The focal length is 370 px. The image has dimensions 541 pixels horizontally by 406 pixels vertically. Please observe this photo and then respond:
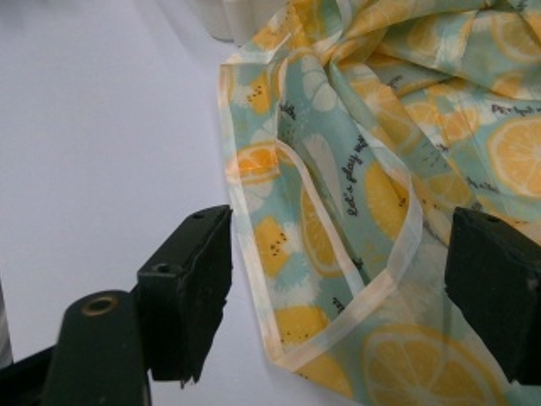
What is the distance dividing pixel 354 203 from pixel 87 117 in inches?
8.00

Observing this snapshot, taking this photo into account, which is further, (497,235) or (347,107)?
(347,107)

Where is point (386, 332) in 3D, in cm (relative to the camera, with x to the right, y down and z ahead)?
(3.8, 4.3, 11.8)

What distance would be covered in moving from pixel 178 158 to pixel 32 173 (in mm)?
93

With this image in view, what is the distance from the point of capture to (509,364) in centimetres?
6.8

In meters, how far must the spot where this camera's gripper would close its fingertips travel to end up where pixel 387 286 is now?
0.030

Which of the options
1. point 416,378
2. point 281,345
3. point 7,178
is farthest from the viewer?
point 7,178

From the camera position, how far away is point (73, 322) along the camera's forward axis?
64mm

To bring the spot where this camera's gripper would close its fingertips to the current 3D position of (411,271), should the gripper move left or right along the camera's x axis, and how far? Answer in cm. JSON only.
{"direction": "right", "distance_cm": 2.6}

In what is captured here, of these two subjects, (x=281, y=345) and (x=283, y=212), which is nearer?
(x=281, y=345)

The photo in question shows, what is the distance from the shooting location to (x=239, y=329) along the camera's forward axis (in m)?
0.167

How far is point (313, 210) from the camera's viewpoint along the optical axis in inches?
6.54

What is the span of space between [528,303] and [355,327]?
0.071 metres

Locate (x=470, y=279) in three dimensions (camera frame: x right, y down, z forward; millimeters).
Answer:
(47, 18, 81)

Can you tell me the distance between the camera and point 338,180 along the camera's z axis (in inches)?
5.45

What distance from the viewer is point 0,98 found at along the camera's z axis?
0.919 feet

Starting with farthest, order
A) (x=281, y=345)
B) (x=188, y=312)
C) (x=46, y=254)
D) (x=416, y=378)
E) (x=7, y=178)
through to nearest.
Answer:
(x=7, y=178) > (x=46, y=254) > (x=281, y=345) > (x=416, y=378) > (x=188, y=312)

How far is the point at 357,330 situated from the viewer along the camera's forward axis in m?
0.127

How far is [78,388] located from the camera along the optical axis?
5.1 centimetres

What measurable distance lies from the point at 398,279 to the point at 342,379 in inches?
1.99

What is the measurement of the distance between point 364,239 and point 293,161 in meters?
0.063

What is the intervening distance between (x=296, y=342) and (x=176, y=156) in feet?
0.423

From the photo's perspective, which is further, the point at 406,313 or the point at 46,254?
the point at 46,254

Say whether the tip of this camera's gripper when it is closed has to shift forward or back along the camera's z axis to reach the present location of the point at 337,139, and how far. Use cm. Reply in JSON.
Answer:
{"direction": "forward", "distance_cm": 2.9}

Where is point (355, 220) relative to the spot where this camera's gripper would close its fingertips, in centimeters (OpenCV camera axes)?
(1.2, 0.0, 2.2)

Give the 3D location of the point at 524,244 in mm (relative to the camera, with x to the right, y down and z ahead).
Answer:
(53, 9, 71)

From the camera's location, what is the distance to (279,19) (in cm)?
22.2
